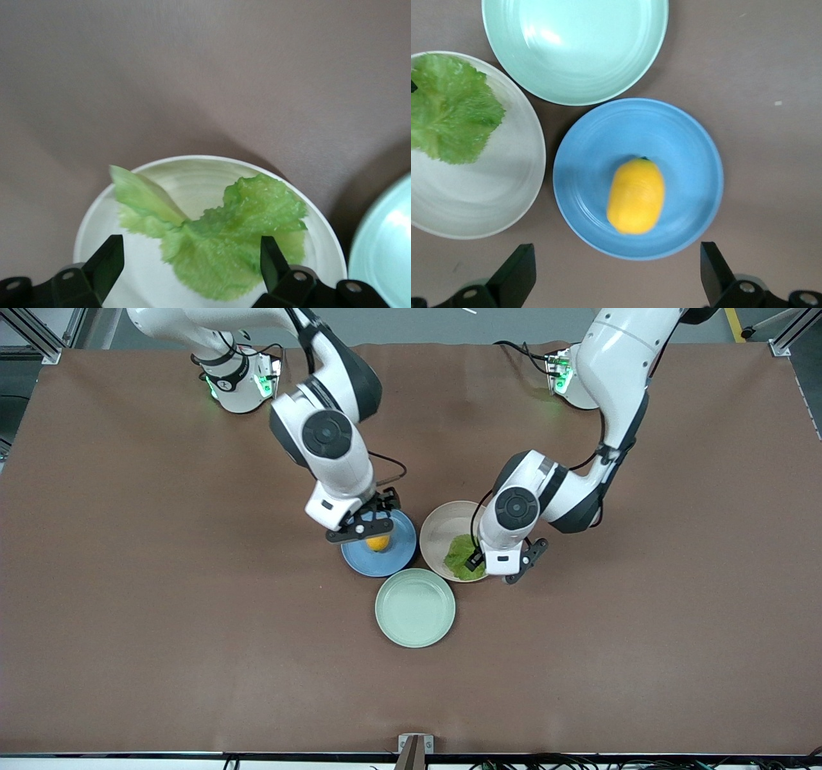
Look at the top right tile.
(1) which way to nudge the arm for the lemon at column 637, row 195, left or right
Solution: Right
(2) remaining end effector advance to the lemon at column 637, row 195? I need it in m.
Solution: 0.131 m
